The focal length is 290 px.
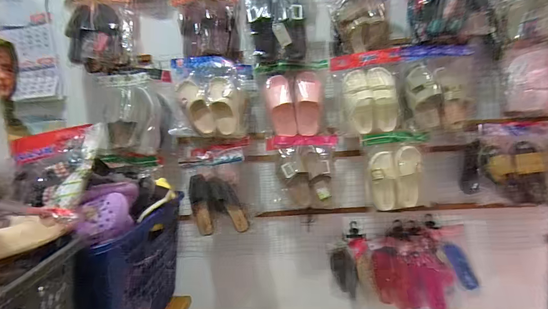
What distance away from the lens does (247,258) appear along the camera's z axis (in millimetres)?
1527

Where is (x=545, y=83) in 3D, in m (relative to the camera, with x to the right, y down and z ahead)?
(1.079, -0.280, 1.169)

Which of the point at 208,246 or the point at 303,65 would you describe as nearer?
the point at 303,65

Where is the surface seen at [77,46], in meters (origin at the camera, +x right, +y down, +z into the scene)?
(-0.815, -0.446, 1.222)

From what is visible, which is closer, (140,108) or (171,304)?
(171,304)

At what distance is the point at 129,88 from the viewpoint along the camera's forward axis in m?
1.160

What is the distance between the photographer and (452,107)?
119.4 centimetres

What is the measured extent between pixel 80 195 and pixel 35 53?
1287 millimetres

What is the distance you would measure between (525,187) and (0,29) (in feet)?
7.890

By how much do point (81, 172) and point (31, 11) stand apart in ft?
4.416

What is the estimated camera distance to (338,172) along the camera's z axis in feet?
4.680

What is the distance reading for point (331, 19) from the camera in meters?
1.301

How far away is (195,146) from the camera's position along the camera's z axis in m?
1.271

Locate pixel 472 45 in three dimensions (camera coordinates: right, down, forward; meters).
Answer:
(0.792, -0.435, 1.176)

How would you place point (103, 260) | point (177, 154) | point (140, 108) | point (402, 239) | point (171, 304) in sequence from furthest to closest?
point (402, 239) > point (177, 154) > point (140, 108) > point (171, 304) > point (103, 260)

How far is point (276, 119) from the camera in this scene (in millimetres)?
1218

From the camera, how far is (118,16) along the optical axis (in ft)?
4.054

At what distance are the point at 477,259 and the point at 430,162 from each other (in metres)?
0.551

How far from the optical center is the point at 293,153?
4.034 ft

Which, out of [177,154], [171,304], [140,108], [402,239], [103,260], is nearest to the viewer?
[103,260]

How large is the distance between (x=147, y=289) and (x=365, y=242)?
1.047 metres

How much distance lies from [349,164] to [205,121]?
0.694m
